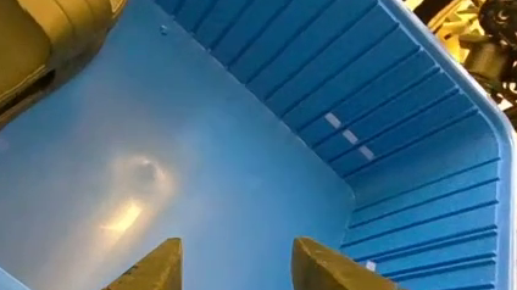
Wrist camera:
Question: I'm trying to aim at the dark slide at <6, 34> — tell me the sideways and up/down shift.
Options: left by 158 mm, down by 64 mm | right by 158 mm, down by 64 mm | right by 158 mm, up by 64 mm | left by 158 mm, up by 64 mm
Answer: left by 158 mm, up by 64 mm

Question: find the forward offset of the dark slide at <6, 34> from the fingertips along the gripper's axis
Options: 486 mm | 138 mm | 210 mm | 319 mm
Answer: 210 mm

